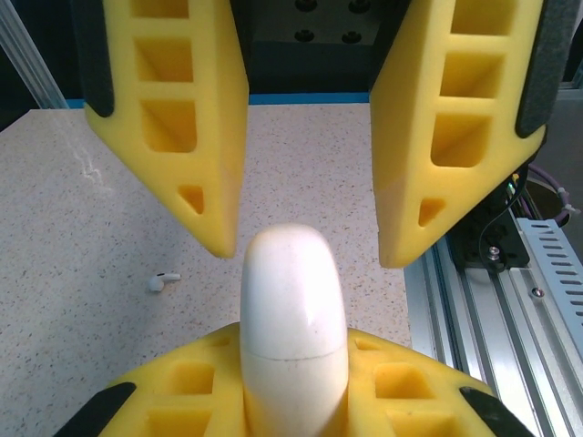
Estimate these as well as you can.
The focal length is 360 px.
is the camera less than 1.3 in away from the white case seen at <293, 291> No.
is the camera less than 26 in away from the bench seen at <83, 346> Yes.
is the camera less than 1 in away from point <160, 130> No.
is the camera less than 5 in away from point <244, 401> Yes.
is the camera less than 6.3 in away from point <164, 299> No.
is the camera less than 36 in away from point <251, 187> Yes.
